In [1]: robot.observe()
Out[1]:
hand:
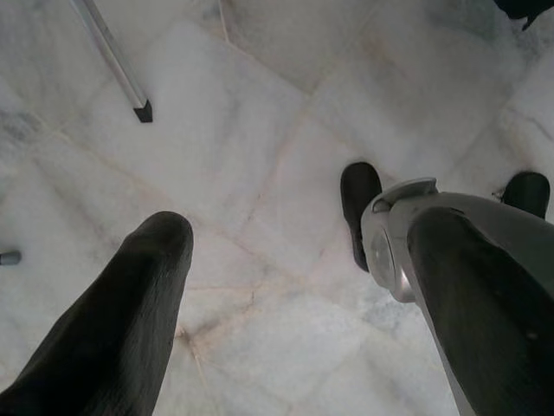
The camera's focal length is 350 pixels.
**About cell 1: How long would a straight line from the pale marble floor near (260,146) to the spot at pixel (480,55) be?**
About 377 millimeters

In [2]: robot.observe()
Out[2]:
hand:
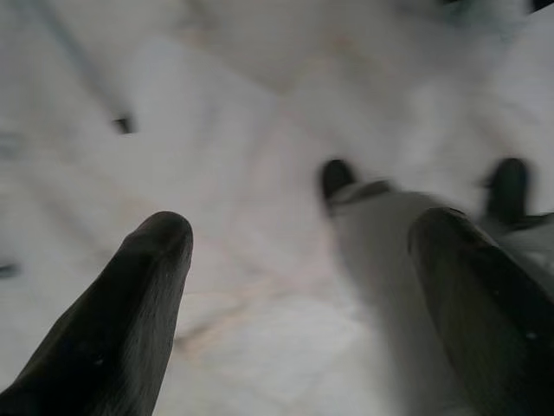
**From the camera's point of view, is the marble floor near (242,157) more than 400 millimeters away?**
Yes

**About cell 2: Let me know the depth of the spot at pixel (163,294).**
About 75 millimeters

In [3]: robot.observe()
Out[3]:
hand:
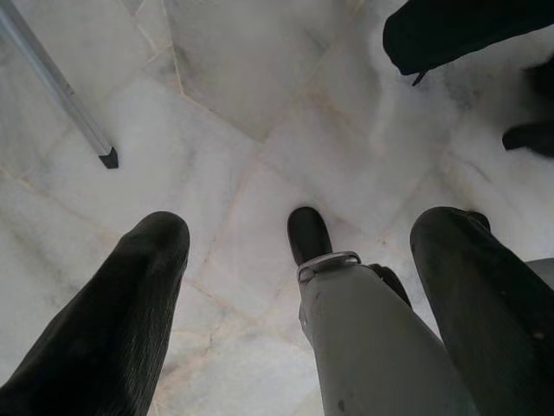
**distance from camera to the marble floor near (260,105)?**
About 597 millimeters

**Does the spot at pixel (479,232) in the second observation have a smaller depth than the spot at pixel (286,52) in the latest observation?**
Yes

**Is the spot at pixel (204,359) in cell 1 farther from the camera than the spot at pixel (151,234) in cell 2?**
Yes

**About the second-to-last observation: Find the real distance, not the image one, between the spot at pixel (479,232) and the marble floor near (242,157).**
About 524 millimeters

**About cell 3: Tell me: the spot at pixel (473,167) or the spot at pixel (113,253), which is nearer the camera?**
The spot at pixel (113,253)

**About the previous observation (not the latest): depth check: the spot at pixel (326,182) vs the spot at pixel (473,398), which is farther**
The spot at pixel (326,182)

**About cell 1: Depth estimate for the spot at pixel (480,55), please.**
About 542 millimeters

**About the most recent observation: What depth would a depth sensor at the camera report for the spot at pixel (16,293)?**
About 640 millimeters

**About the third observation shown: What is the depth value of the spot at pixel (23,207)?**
About 620 millimeters

